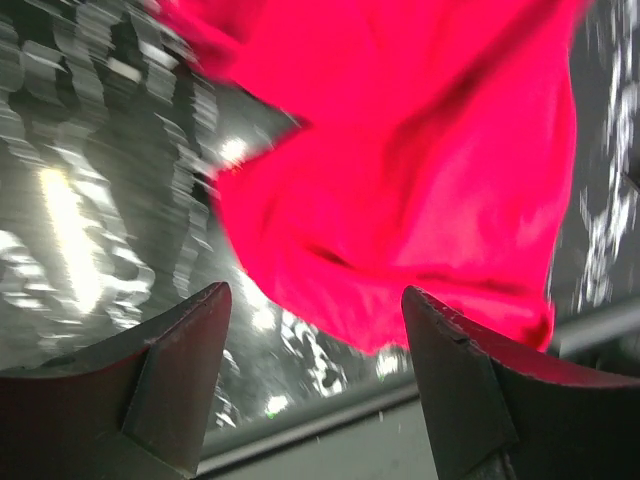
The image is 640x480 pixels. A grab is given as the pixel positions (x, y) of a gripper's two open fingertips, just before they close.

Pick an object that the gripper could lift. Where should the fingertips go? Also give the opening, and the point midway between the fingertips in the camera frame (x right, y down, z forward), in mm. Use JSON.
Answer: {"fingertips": [[489, 335], [516, 284]], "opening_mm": 53, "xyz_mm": [160, 59, 343]}

